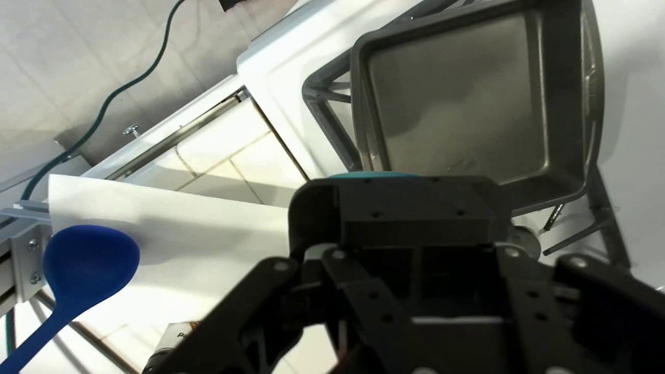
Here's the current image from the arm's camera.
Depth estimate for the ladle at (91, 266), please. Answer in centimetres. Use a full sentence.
In this image, the depth of the ladle at (91, 266) is roughly 38.7 centimetres.
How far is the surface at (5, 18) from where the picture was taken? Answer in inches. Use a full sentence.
The surface at (5, 18) has a depth from the camera of 48.3 inches.
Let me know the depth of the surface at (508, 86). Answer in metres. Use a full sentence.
From the viewpoint of this photo, the surface at (508, 86) is 0.415 metres away.
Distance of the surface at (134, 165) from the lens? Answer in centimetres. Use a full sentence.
The surface at (134, 165) sits 47.3 centimetres from the camera.
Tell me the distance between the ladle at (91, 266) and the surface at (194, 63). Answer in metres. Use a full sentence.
Going straight from the ladle at (91, 266) to the surface at (194, 63) covers 1.076 metres.
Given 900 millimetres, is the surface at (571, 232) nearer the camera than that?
yes
